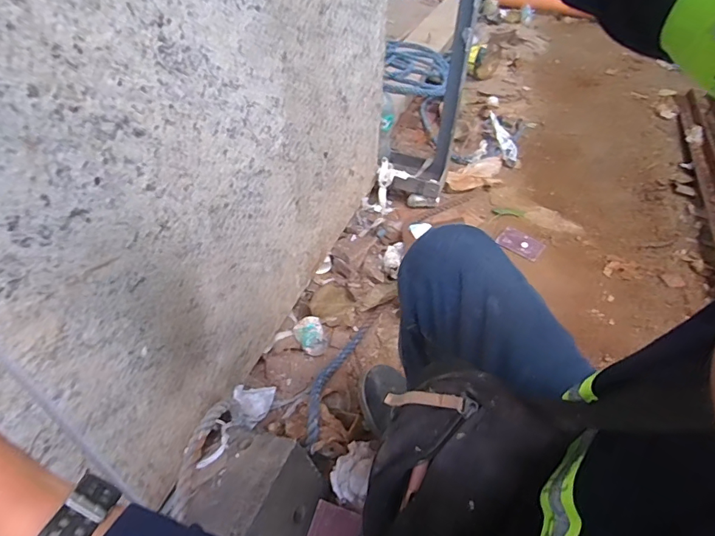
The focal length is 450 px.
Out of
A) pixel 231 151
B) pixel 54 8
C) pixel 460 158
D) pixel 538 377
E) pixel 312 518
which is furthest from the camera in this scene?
pixel 460 158

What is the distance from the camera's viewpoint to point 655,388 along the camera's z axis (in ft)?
0.84

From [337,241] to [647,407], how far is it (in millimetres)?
979

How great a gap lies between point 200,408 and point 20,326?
1.316 ft

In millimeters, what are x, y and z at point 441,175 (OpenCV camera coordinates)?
(272, -299, 1458)

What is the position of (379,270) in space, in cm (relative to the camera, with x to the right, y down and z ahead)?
(5.8, 0.7, 118.6)

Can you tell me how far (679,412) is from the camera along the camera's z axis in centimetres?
23.6

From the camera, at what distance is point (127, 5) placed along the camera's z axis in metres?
0.41

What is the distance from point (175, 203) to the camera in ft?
1.79

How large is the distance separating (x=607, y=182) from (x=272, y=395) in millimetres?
1389

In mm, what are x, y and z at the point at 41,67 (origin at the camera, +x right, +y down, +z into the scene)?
(-247, -157, 352)

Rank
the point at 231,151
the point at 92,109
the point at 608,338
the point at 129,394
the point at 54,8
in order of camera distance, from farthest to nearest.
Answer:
the point at 608,338 → the point at 231,151 → the point at 129,394 → the point at 92,109 → the point at 54,8

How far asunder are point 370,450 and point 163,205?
549 mm

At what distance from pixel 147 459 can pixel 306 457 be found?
0.818ft

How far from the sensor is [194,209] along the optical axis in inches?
23.09

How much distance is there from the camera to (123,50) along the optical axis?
0.42 meters

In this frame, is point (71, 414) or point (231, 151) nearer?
point (71, 414)

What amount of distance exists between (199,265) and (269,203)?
0.19 metres

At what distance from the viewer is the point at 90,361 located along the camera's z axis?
0.49 metres

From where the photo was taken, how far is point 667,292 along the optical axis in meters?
1.18

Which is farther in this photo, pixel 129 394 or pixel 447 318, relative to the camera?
pixel 129 394

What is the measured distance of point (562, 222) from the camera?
1403mm

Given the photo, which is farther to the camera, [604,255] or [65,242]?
[604,255]
